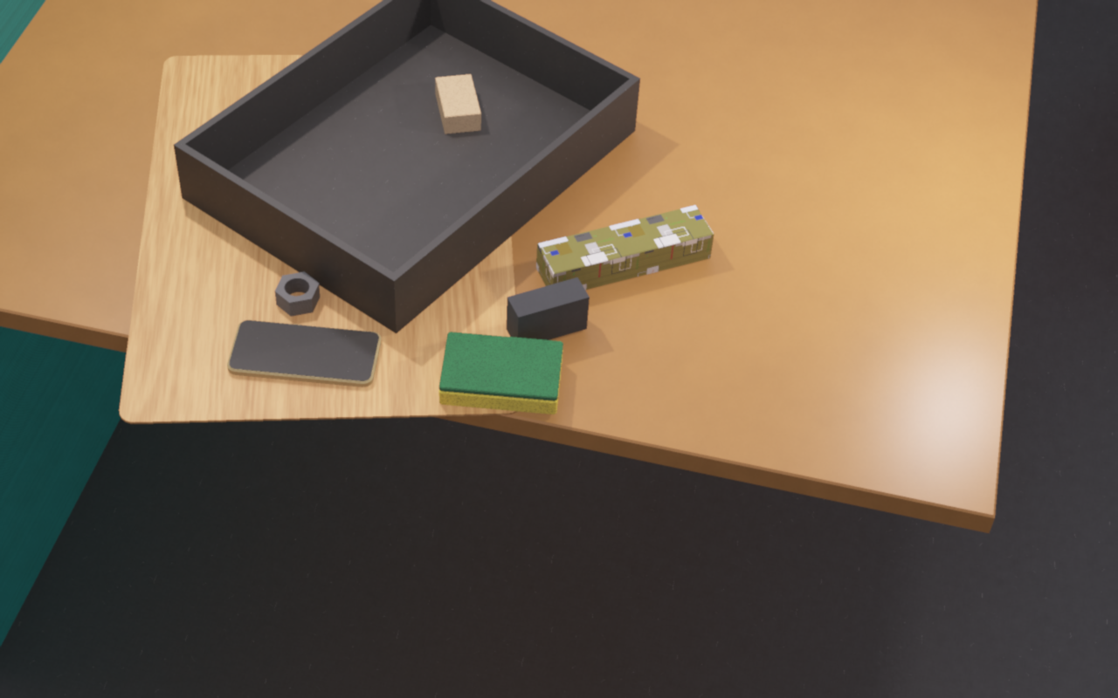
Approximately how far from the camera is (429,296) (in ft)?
5.779

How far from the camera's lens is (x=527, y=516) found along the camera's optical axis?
2506 millimetres

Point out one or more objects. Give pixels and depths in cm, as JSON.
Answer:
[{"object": "phone", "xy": [305, 353], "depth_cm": 171.1}, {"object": "block", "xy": [548, 311], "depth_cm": 171.5}]

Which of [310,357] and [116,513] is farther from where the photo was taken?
[116,513]

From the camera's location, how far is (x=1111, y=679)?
2.367 meters

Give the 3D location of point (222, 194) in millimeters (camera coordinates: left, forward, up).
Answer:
(343, 1800, 158)

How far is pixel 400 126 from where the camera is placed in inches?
76.65

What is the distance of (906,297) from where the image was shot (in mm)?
1812

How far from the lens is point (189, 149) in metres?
1.800

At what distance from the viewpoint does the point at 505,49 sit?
2009mm

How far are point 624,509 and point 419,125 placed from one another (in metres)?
0.784

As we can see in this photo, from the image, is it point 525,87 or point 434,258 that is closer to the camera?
point 434,258

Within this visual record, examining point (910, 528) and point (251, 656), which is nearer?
point (251, 656)

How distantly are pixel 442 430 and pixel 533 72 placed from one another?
0.755 meters

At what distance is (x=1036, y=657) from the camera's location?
2385 mm

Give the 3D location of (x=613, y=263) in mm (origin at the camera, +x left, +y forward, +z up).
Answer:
(-55, 1785, 86)

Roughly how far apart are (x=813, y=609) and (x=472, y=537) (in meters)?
0.483

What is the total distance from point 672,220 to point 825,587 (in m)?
0.819
